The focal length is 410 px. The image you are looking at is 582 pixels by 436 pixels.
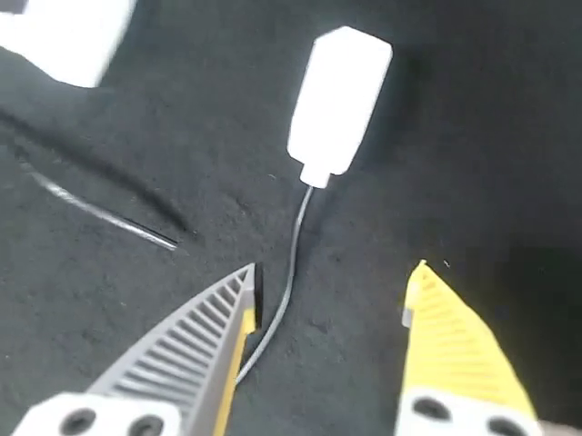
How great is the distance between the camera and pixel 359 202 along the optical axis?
7.00 inches

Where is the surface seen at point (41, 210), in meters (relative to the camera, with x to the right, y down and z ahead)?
(-0.119, -0.001, 0.207)

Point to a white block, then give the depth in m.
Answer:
(338, 95), 0.146 m

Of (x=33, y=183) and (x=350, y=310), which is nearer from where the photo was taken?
(x=350, y=310)

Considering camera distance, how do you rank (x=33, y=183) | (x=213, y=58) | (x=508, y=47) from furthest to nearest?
1. (x=33, y=183)
2. (x=213, y=58)
3. (x=508, y=47)

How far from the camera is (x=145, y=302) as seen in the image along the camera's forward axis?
0.204m

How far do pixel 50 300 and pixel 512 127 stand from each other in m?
0.229

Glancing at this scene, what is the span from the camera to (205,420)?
83 mm

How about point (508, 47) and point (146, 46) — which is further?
point (146, 46)

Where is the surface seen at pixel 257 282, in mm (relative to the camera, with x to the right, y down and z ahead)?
(-7, 21, 125)

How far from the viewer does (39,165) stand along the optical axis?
0.204m

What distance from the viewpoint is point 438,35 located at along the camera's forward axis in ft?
0.533

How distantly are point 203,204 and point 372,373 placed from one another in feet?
0.356

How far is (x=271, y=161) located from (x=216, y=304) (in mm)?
86

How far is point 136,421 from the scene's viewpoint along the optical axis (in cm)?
7.1

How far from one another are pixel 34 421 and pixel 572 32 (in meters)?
0.201

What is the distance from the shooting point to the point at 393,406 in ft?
0.615

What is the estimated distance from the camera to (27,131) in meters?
0.202
